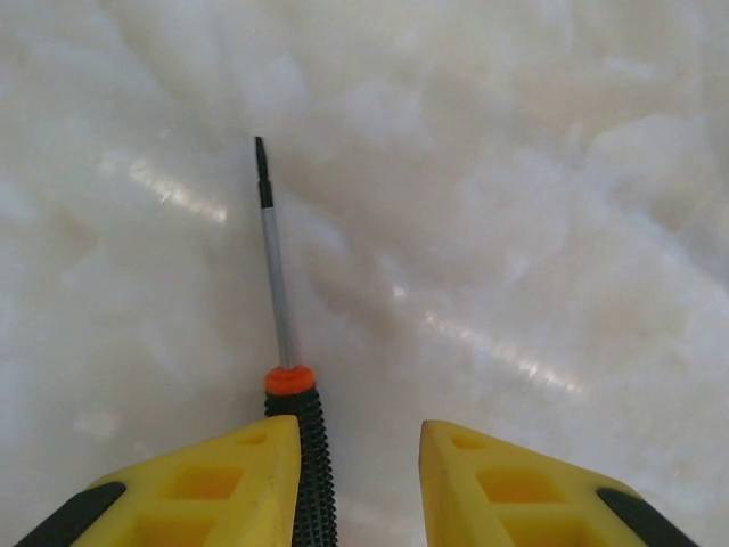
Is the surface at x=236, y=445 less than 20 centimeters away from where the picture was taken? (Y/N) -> Y.
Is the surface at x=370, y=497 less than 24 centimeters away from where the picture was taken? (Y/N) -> Y.
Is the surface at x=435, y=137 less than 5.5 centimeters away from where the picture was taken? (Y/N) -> N.
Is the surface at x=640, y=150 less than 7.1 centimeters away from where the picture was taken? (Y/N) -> N.
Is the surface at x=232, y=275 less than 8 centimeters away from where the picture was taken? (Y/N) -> N.
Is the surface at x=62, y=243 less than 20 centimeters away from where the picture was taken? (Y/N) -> Y.
